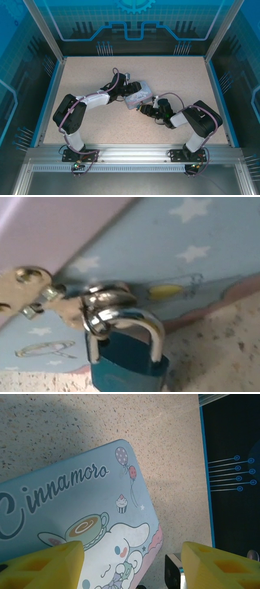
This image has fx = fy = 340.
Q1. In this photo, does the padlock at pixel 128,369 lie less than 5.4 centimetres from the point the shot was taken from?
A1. Nope.

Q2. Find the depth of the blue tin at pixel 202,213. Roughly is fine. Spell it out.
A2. Six centimetres.

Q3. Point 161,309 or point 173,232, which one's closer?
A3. Point 173,232.

